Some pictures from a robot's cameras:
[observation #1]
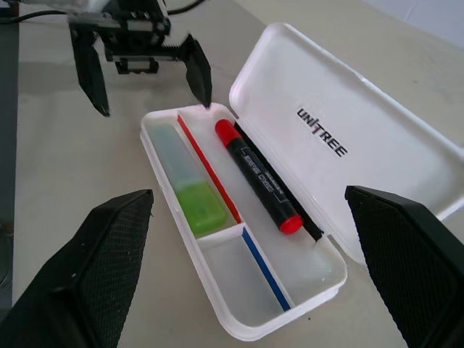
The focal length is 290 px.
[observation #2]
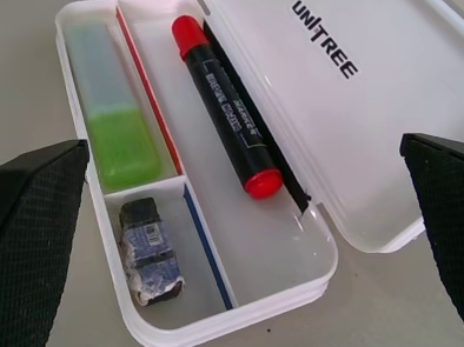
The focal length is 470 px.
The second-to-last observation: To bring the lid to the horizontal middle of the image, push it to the left.
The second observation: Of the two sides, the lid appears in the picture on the right.
